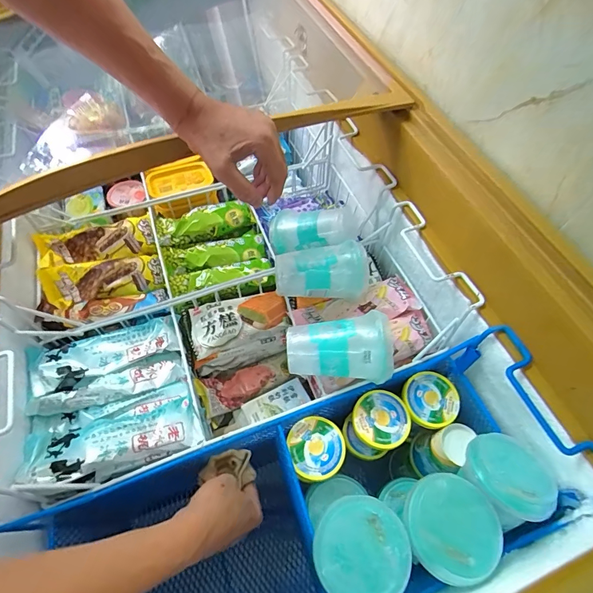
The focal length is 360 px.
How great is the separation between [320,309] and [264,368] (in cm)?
13.5

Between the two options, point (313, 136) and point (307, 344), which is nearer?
point (307, 344)

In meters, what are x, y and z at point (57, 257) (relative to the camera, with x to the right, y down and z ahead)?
(-0.380, -0.062, 0.579)

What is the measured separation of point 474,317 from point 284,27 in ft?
2.297

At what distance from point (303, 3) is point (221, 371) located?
661 mm

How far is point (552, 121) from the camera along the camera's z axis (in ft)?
1.290

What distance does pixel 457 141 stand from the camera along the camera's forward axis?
45.2 centimetres

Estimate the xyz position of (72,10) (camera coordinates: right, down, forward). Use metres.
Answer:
(-0.184, -0.236, 0.300)

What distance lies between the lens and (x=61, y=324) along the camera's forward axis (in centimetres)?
50.0

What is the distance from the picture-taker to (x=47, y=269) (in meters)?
0.556

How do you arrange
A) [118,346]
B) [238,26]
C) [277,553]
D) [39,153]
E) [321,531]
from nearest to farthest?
[321,531] < [118,346] < [277,553] < [39,153] < [238,26]

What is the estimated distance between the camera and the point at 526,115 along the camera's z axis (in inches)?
16.35

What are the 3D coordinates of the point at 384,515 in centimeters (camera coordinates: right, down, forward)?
(8.7, 21.7, 36.0)

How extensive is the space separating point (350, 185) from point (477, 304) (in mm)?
328

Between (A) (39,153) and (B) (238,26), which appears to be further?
(B) (238,26)

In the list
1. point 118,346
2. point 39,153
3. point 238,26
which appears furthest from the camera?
point 238,26

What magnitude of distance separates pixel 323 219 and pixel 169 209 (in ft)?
1.023

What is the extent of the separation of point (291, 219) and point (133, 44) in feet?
1.053

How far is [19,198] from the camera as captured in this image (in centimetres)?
43.2

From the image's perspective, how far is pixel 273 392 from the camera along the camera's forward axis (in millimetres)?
564

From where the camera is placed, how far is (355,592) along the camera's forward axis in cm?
32.5

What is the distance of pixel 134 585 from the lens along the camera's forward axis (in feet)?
0.956

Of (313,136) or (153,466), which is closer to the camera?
(153,466)
